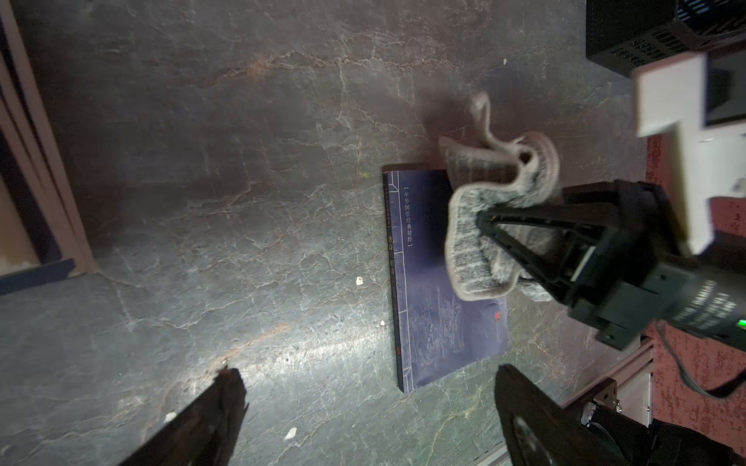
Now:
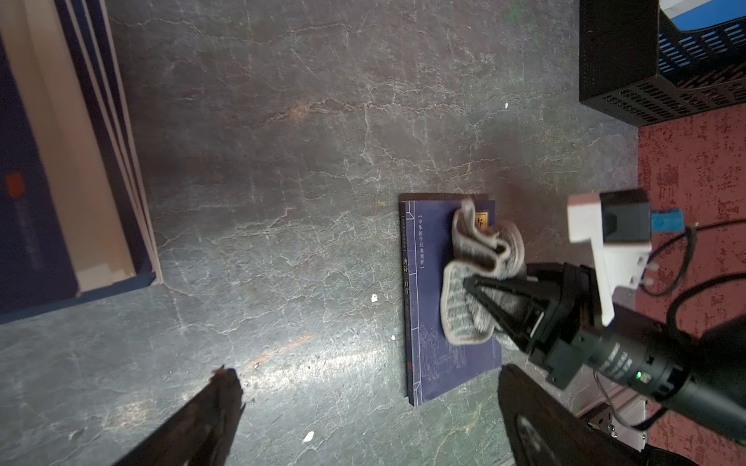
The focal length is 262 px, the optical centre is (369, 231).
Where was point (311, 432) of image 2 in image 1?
[294, 429]
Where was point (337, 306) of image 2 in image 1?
[317, 292]
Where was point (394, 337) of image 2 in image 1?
[384, 322]
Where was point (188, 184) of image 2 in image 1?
[123, 156]
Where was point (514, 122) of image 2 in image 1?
[514, 80]
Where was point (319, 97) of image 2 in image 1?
[282, 50]
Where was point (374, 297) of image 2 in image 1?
[359, 280]
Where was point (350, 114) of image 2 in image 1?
[322, 70]
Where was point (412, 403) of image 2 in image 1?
[402, 390]
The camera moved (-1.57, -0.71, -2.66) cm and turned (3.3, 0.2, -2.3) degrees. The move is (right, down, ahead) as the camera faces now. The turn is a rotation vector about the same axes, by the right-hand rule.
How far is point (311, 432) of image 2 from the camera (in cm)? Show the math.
In image 1: (294, 429)
Lens distortion: small, but non-square pixels can throw off triangulation
Depth by eye ≈ 21.4 cm
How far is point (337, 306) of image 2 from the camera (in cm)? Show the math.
In image 1: (317, 292)
Lens distortion: small
Without the rotation = (317, 292) rotated by (-3.3, -0.2, 2.3) degrees = (313, 306)
Parallax in x = 313 − 337 = -24 px
Pixels from centre = 313 − 369 = -56 px
Depth = (focal length × move right − pixels from centre × move ahead) / parallax = (262 × (-1.57) − (-56) × (-2.66)) / (-24) = (-411.34 − 148.96) / (-24) = -560.3 / (-24) = 23.3 cm
